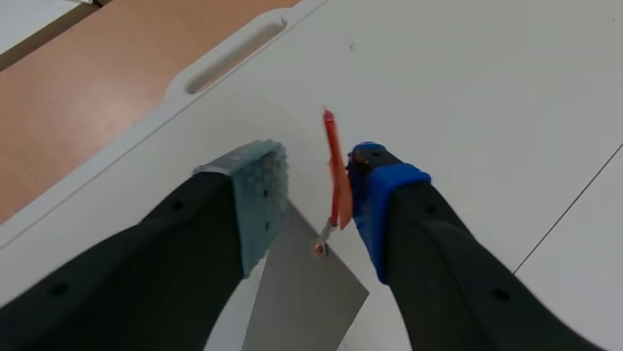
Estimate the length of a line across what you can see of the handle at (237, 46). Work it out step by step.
Actual span: about 12.9 cm
Endpoints: (166, 99), (287, 11)
Span in pixels = sqrt((287 - 166)^2 + (99 - 11)^2) = 150 px
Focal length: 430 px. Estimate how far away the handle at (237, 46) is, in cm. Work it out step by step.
Distance = focal length * actual span / span in pixels = 430 * 12.9 / 150 = 37.0 cm
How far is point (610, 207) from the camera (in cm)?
27.8
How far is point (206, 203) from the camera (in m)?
0.09
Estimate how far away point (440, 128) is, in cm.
31.7
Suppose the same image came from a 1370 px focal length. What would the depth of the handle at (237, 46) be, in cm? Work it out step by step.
Distance = focal length * actual span / span in pixels = 1370 * 12.9 / 150 = 117.8 cm
